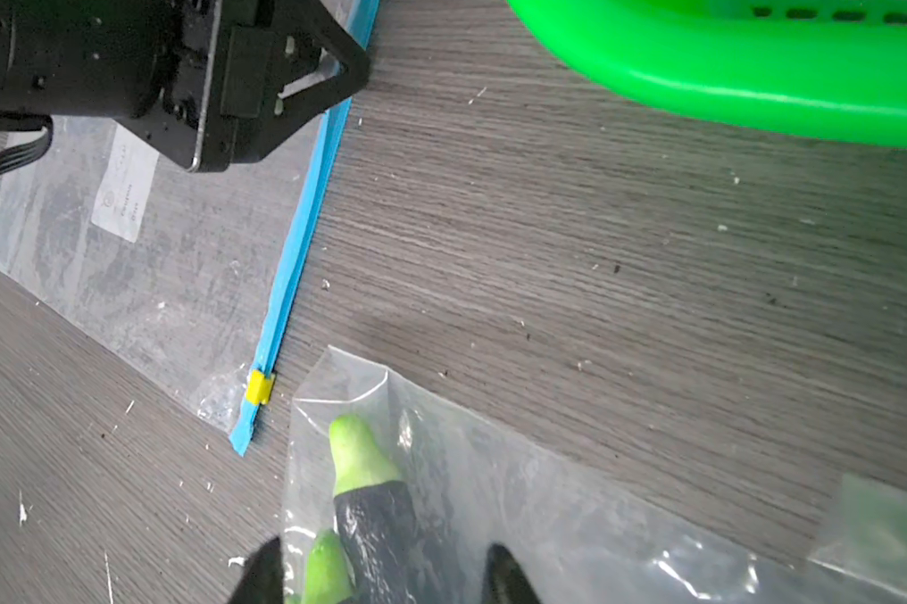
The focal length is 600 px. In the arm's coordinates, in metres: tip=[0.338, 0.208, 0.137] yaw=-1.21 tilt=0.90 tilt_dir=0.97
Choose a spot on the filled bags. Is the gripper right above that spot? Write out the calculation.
Filled bags: pixel (587, 572)
Going straight down, the gripper lands at: (395, 572)
Error right in the picture ≈ -0.010 m, after correcting for the viewing angle (in raw pixels, the point is right of the landing spot)
Error up in the picture ≈ -0.025 m
Picture right, in the arm's axes = (cos(yaw), sin(yaw)) = (cos(-1.21), sin(-1.21)) = (0.353, -0.936)
Picture up, in the arm's axes = (-sin(yaw), cos(yaw)) = (0.936, 0.353)
Move = error right · picture right + error up · picture up = -0.010 · (0.353, -0.936) + (-0.025) · (0.936, 0.353) = (-0.027, 0.001) m
Target = tip + move = (0.338, 0.208) + (-0.027, 0.001) = (0.311, 0.209) m
Distance to move = √((-0.027)² + 0.001²) = 0.027 m
Lined up (within 0.02 m)? 0.027 ≥ 0.02, so no
